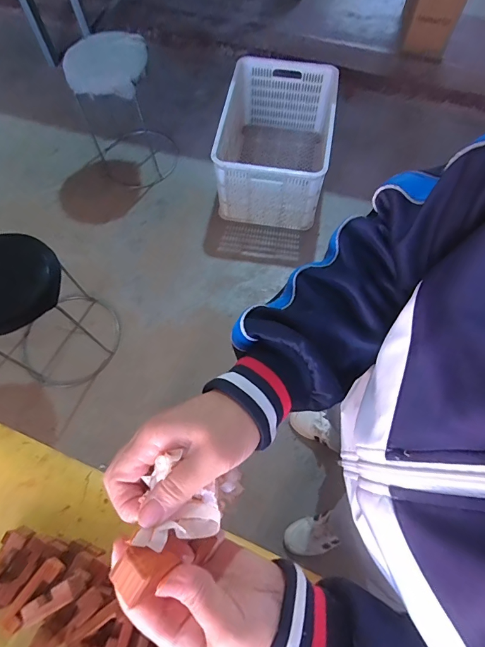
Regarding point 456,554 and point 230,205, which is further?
point 230,205

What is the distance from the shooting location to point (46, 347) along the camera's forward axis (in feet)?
4.569

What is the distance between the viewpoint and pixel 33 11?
1.717 metres

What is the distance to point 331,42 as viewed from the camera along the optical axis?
6.476ft

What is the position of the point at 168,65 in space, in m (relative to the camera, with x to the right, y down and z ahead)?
(-0.342, -1.194, 1.759)

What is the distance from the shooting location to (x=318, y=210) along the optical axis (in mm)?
1506

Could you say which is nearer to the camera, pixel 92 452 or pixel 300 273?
pixel 300 273

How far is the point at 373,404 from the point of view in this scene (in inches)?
10.85

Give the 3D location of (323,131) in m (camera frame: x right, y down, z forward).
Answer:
(0.359, -0.857, 1.687)

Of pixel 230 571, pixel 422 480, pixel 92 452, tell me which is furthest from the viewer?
pixel 92 452

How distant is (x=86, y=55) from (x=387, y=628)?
5.555ft

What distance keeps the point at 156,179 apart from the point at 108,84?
1.336ft

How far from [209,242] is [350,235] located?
1.251 m

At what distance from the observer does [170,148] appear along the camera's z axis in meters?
1.782

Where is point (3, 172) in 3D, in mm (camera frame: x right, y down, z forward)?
(-975, -616, 1577)

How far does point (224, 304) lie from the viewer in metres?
1.425

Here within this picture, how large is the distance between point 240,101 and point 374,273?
164.6cm

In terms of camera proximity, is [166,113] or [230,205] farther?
[166,113]

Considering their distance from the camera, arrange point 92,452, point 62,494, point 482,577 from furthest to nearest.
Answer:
point 92,452 → point 62,494 → point 482,577

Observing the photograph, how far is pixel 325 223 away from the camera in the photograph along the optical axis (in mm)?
1515

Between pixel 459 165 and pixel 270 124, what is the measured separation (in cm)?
167.9

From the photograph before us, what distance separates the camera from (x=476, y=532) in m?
0.198

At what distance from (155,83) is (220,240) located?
0.737 metres
